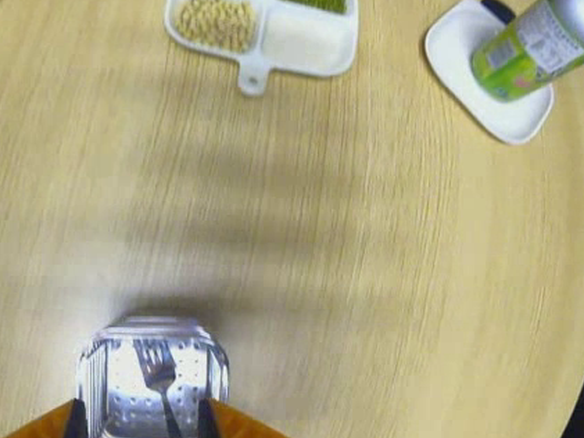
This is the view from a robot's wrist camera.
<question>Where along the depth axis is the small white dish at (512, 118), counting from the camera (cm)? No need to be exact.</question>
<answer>38</answer>
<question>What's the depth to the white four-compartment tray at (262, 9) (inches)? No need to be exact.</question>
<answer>13</answer>
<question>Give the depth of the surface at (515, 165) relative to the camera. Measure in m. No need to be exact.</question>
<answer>0.37</answer>
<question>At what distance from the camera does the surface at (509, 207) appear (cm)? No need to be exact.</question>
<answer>36</answer>
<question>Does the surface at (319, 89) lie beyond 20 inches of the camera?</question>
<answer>no</answer>
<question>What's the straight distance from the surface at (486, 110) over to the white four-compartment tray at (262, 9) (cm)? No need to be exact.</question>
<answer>21</answer>
